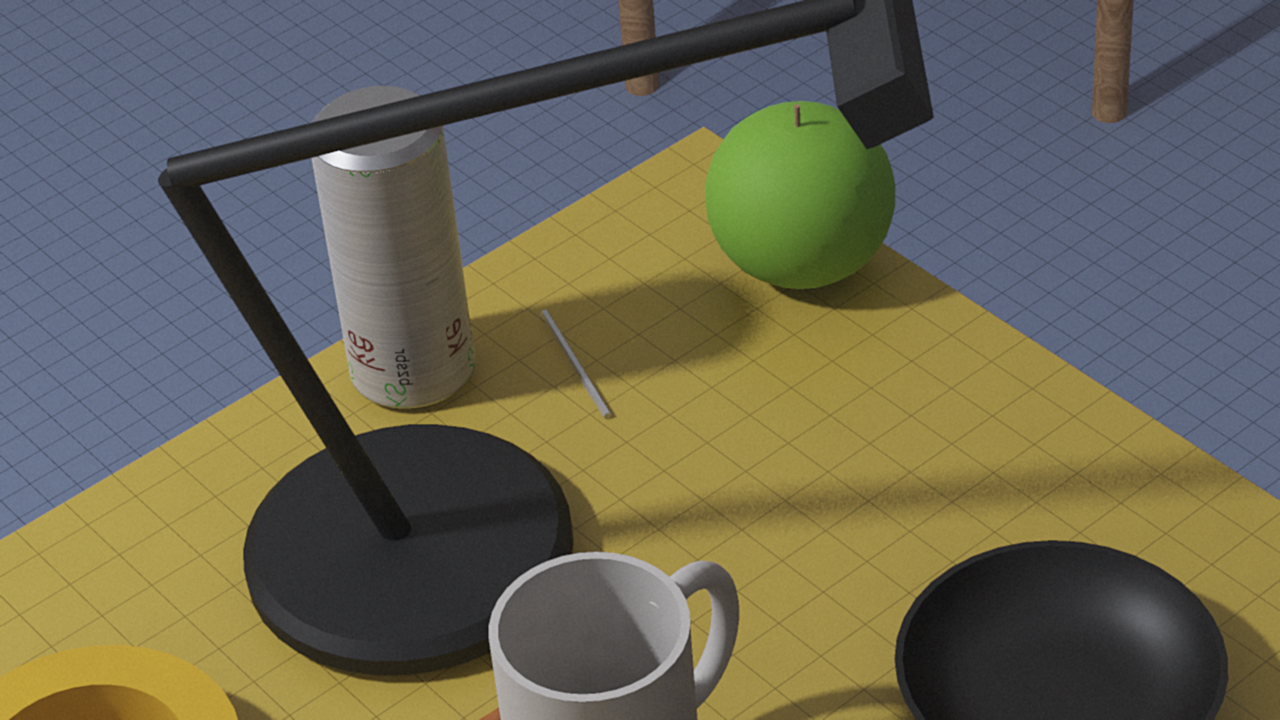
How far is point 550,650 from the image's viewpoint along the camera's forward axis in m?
1.044

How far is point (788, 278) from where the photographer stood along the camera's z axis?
1.240 metres

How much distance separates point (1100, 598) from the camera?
1.111 m

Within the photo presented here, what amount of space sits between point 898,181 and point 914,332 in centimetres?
107.8

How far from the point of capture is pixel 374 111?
1.014 m

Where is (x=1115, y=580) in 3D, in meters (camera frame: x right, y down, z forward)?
(0.179, 0.083, 1.109)

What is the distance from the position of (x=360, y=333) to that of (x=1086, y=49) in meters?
1.334

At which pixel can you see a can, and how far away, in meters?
(396, 260), 1.170 meters

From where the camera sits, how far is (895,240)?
7.409 ft

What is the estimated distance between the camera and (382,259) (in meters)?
1.169

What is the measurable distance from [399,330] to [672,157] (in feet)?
0.664

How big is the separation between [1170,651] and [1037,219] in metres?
1.200

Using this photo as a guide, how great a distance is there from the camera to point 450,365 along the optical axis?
1.217 metres

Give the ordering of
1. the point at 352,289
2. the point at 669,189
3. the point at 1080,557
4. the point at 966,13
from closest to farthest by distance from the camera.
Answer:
the point at 1080,557 → the point at 352,289 → the point at 669,189 → the point at 966,13

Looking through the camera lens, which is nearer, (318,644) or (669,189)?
(318,644)

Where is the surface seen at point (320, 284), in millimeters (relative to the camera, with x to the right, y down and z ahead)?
(-245, -58, 2263)

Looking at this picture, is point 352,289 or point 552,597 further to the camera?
point 352,289

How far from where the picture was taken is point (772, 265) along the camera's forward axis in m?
1.234
